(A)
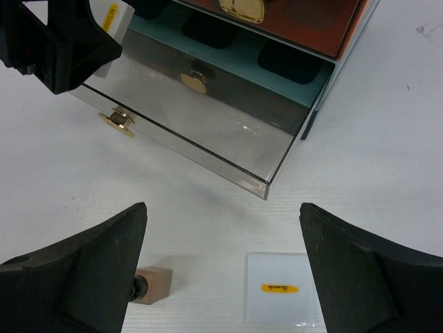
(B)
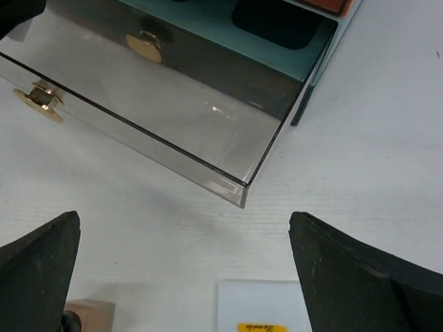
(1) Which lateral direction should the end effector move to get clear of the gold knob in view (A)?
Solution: Right
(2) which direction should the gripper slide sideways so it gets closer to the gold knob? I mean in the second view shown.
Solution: Left
